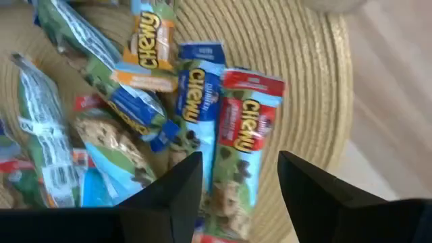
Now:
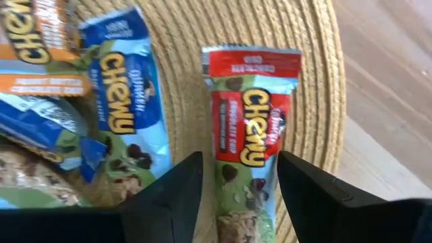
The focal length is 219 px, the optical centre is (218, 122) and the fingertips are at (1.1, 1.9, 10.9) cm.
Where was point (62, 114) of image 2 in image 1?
[155, 103]
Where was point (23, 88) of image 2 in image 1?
[136, 82]
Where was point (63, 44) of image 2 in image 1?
[167, 58]
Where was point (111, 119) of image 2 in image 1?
[184, 110]
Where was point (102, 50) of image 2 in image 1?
[192, 65]
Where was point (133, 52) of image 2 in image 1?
[211, 72]
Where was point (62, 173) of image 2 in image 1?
[139, 143]
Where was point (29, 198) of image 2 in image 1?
[116, 158]
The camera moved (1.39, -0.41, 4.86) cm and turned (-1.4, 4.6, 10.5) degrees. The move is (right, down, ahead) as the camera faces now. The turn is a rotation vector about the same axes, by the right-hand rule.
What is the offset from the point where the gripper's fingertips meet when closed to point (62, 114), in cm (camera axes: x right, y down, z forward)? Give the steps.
In image 1: (155, 103)
Lens distortion: small
With the camera's turn undone = (155, 103) rotated by (1.4, -4.6, -10.5) degrees = (132, 111)
Parallax in x = 132 - 62 = 70 px
Pixels from centre = 132 - 218 = -86 px
Depth = (focal length × move right - pixels from centre × move ahead) / parallax = (219 × 1.39 - (-86) × 4.86) / 70 = (304.41 - (-417.96)) / 70 = 722.37 / 70 = 10.3 cm
Right of the camera = (x - centre x) × depth / focal length = (62 - 218) × 10.3 / 219 = -7.3 cm
Down from the camera = (y - centre y) × depth / focal length = (114 - 122) × 10.3 / 219 = -0.4 cm
From the fingertips = (right, down, depth) - fingertips = (-7.3, -0.4, 10.3) - (1.1, 1.9, 10.9) = (-8.4, -2.3, -0.6) cm
Would the fingertips close on that exact spot? no
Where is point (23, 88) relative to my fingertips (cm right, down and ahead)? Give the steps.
In image 1: (136, 82)
Lens distortion: small
With the camera's turn undone = (136, 82) rotated by (1.4, -4.6, -10.5) degrees = (108, 93)
Parallax in x = 108 - 23 = 85 px
Pixels from centre = 108 - 218 = -110 px
Depth = (focal length × move right - pixels from centre × move ahead) / parallax = (219 × 1.39 - (-110) × 4.86) / 85 = (304.41 - (-534.6)) / 85 = 839.01 / 85 = 9.9 cm
Right of the camera = (x - centre x) × depth / focal length = (23 - 218) × 9.9 / 219 = -8.8 cm
Down from the camera = (y - centre y) × depth / focal length = (88 - 122) × 9.9 / 219 = -1.5 cm
From the fingertips = (right, down, depth) - fingertips = (-8.8, -1.5, 9.9) - (1.1, 1.9, 10.9) = (-9.9, -3.4, -1.0) cm
Would the fingertips close on that exact spot? no
